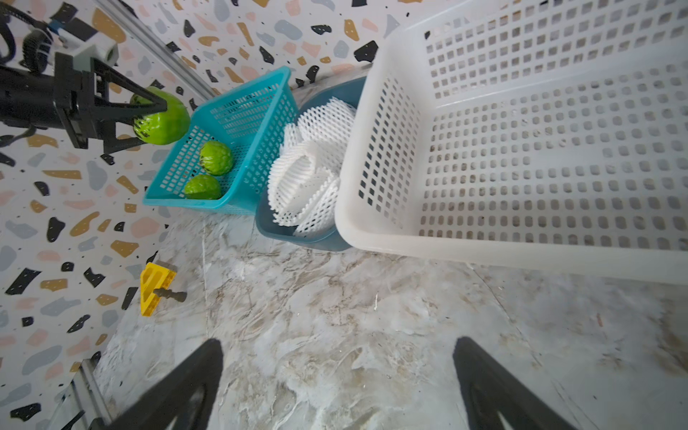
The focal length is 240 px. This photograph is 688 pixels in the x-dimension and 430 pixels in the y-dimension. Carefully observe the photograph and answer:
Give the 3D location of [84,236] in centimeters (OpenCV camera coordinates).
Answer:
(-60.5, 5.1, 57.1)

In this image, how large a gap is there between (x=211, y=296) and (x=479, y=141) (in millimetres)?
468

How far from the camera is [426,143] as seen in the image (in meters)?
0.314

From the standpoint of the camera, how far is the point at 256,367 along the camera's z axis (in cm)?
31.4

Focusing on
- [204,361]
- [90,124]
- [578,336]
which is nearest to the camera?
[204,361]

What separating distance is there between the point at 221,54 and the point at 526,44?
0.653 metres

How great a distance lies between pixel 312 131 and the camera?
0.339m

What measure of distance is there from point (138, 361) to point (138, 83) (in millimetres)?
622

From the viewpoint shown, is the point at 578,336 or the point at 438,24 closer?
the point at 578,336

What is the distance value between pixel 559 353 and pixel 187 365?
0.243 metres

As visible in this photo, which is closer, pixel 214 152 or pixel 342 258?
pixel 342 258

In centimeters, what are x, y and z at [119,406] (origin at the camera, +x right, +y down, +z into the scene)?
(-39.4, 32.4, 43.1)

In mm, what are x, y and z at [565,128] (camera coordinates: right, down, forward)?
(224, -78, 238)

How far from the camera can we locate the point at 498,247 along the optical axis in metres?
0.138

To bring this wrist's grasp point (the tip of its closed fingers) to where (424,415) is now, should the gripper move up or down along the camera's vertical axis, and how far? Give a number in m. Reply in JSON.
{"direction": "down", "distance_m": 0.111}

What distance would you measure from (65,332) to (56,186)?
0.312 metres

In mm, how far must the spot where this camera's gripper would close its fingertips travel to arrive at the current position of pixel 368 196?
156

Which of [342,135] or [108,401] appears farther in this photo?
[108,401]

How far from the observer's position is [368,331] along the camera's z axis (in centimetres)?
26.0

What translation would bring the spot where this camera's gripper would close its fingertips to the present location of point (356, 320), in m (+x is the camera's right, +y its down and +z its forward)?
(0.019, 0.062, 0.177)

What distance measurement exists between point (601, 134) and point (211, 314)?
21.28 inches

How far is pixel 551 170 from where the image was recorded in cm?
22.8

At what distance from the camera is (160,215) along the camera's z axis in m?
0.687

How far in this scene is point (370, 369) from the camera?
243mm

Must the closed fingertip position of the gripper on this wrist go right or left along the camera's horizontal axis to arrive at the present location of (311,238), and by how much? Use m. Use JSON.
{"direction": "left", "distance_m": 0.032}

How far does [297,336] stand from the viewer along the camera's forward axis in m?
0.302

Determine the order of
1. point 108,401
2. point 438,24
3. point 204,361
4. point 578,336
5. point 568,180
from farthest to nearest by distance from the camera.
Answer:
point 108,401
point 438,24
point 568,180
point 578,336
point 204,361
